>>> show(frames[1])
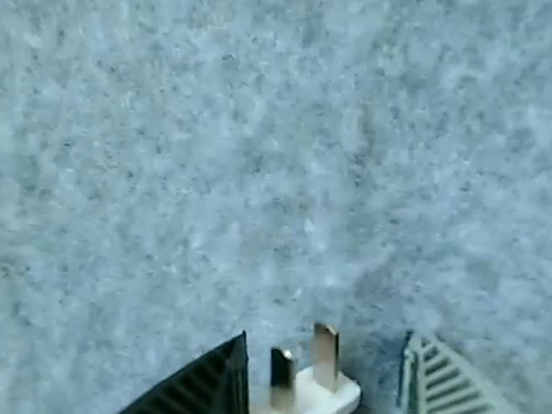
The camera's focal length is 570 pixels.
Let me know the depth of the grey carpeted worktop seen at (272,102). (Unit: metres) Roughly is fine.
0.13 m
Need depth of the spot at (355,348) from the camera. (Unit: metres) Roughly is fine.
0.14 m
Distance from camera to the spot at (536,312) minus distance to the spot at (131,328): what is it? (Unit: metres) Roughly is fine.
-0.04 m
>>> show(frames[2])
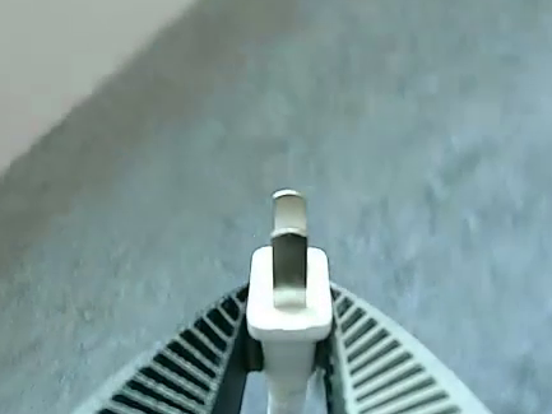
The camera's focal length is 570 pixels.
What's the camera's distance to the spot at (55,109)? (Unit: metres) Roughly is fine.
0.51 m
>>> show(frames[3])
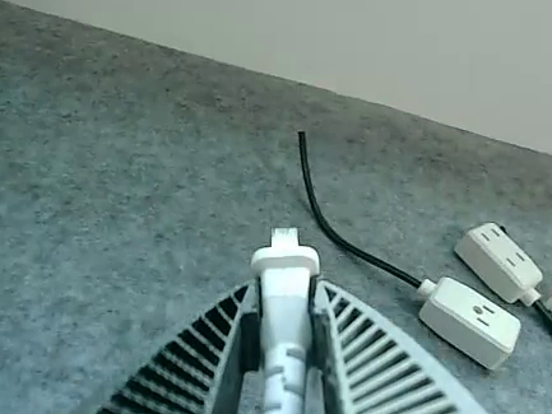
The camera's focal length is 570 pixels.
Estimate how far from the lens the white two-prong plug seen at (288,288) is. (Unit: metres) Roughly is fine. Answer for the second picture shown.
0.11 m
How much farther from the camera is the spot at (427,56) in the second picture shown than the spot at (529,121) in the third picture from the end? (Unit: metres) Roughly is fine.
0.15 m
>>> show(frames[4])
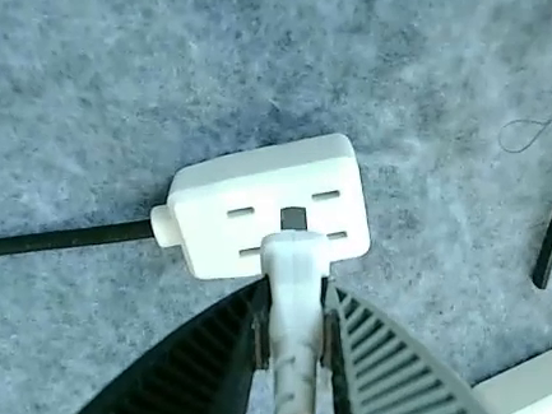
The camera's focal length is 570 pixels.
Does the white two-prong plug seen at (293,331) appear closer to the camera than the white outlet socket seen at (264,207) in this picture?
Yes
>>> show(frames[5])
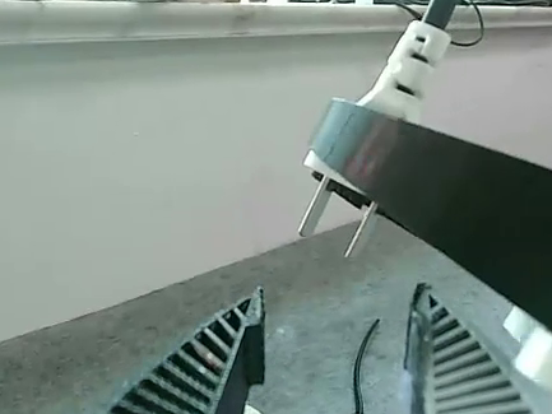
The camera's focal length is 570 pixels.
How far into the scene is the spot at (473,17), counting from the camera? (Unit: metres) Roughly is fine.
0.79 m
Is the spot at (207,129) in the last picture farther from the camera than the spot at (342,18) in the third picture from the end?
Yes
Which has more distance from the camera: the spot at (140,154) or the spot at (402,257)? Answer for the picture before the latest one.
The spot at (402,257)
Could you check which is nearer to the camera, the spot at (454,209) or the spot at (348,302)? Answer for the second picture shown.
The spot at (348,302)
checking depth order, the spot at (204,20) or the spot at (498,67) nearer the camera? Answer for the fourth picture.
The spot at (204,20)
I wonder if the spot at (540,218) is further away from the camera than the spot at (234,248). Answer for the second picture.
No
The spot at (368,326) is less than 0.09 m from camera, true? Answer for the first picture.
No
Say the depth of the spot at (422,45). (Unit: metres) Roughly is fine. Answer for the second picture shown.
0.27 m
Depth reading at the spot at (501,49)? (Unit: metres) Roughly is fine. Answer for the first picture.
0.11 m
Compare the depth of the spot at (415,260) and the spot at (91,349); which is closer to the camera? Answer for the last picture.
The spot at (91,349)
